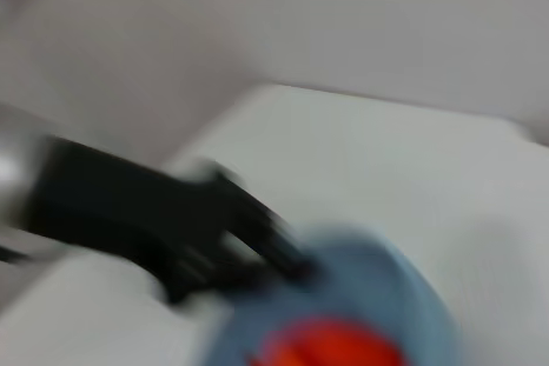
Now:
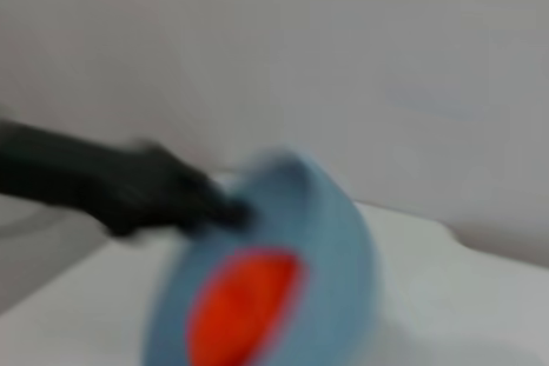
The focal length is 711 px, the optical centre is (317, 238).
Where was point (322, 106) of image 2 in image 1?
[402, 11]
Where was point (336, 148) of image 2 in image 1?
[419, 57]
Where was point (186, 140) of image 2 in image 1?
[253, 57]
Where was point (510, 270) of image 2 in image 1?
out of view
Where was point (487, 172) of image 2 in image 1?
out of view
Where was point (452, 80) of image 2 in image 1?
out of view
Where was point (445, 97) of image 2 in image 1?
out of view
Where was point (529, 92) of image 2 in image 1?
out of view
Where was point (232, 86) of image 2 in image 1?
out of view
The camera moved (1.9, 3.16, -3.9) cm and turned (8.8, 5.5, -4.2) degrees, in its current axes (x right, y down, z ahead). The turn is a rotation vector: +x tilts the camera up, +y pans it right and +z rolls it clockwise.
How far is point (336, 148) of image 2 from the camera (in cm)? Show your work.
Same point in image 1: (419, 57)
Lens distortion: small
Without the rotation = (419, 57) rotated by (-8.8, -5.5, 4.2) degrees = (357, 176)
Parallax in y = 176 - 148 = 28 px
Pixels from centre = 176 - 238 = -62 px
Depth = (focal length × move down - pixels from centre × move ahead) / parallax = (711 × 3.16 - (-62) × (-3.9)) / 28 = (2246.76 - 241.8) / 28 = 2004.96 / 28 = 71.6 cm
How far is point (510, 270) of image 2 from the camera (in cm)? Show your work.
Same point in image 1: out of view, so can't triangulate
Depth by eye ≈ 56.6 cm
